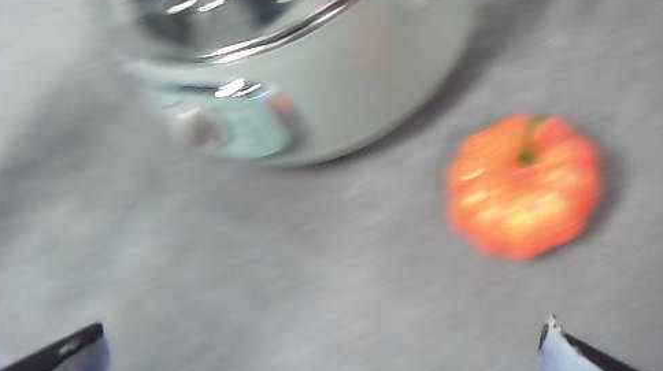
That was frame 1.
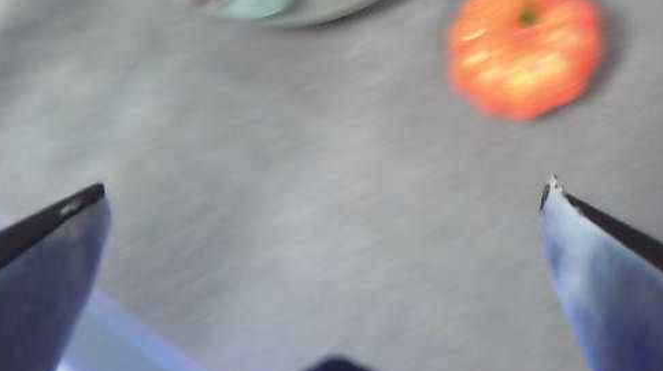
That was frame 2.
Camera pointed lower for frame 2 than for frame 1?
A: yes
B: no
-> A
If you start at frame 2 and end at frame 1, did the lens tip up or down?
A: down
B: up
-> B
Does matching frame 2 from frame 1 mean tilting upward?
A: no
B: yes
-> A
